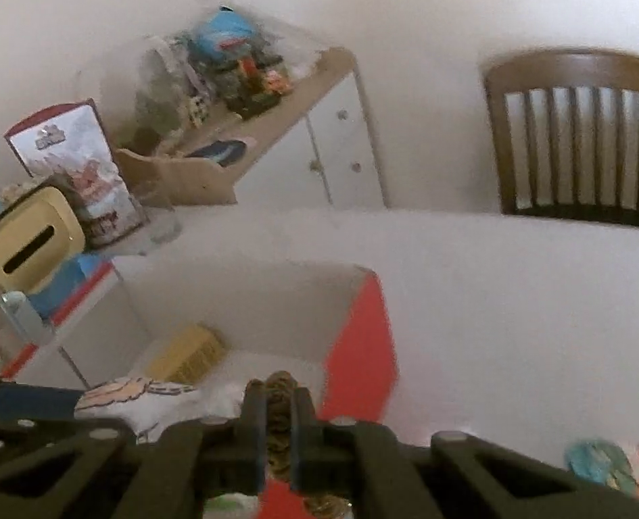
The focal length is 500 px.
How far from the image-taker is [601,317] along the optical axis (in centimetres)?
39.2

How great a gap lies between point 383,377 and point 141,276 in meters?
0.248

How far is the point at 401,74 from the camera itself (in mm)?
1141

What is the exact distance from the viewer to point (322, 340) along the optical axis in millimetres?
413

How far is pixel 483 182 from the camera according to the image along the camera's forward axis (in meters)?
1.224

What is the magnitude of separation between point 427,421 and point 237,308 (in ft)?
0.619

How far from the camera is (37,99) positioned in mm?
782

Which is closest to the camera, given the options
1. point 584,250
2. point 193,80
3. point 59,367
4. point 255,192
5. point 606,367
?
point 606,367

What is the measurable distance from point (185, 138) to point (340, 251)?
539 millimetres

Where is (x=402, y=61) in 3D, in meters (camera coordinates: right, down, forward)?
(0.201, -0.467, 1.119)

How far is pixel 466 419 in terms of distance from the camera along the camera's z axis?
35.4 centimetres

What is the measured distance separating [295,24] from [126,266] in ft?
3.016

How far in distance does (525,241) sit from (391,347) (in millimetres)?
220

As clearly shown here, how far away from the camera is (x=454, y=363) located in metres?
0.400

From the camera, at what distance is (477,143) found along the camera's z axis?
46.04 inches

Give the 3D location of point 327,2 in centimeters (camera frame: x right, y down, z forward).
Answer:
(2.8, -61.1, 108.9)

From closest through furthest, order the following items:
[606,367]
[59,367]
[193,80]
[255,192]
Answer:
[606,367], [59,367], [255,192], [193,80]

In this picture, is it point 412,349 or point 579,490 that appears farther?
point 412,349

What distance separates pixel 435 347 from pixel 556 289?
0.433ft

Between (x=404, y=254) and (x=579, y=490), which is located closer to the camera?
(x=579, y=490)

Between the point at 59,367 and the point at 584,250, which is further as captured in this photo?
the point at 584,250

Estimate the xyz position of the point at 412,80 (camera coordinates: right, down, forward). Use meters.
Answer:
(0.225, -0.426, 1.139)

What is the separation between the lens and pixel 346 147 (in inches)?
44.30
